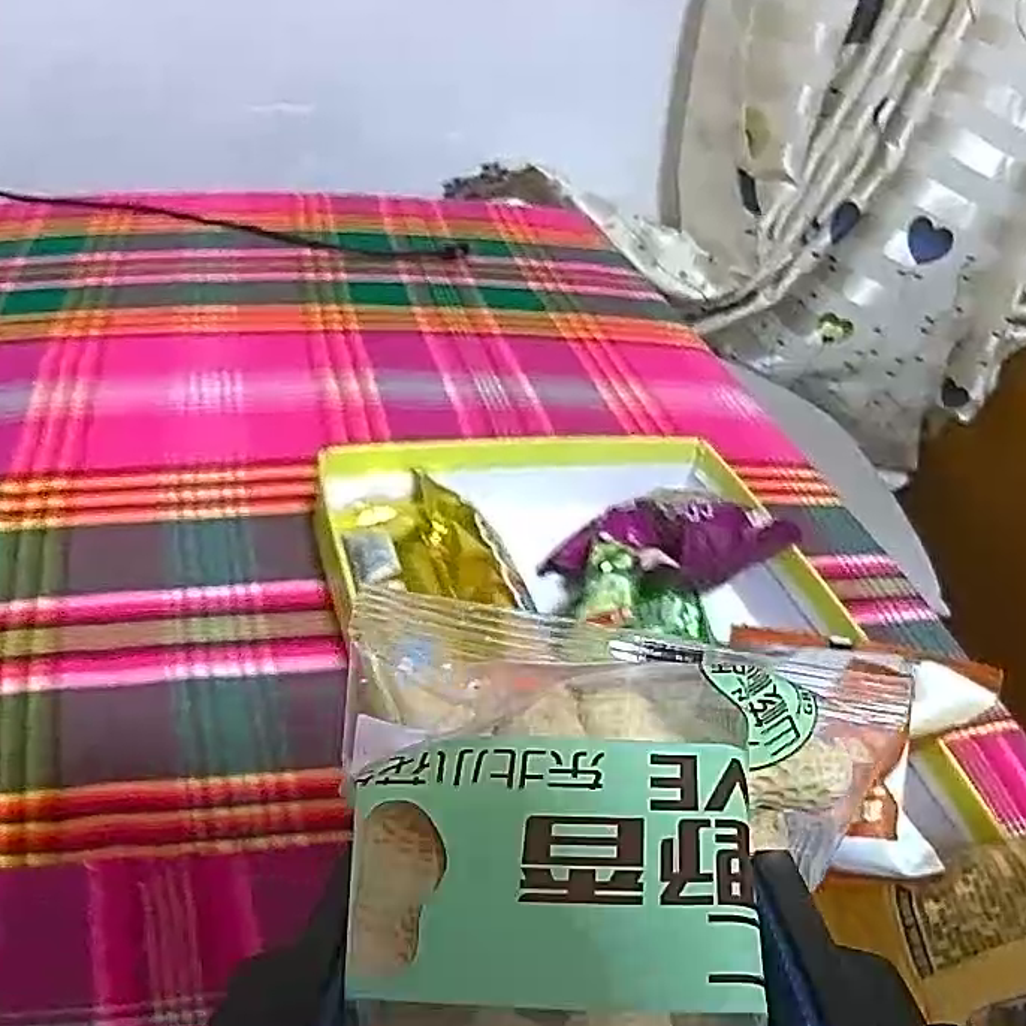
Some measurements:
Relative to the green label @ (782, 733), how far left/right, up/down and forward/back is the mint-green label @ (582, 875), using the camera's directions?
Options: 3.0 cm to the left, then 1.2 cm down, then 3.2 cm back | 3.0 cm to the right, then 1.2 cm down, then 3.2 cm back
Answer: 3.0 cm to the left, then 1.2 cm down, then 3.2 cm back
Given a maximum jaw aperture of 7 cm, is the mint-green label @ (582, 875) narrow enough to be grasped between the jaws?
Options: Yes | No
Answer: Yes
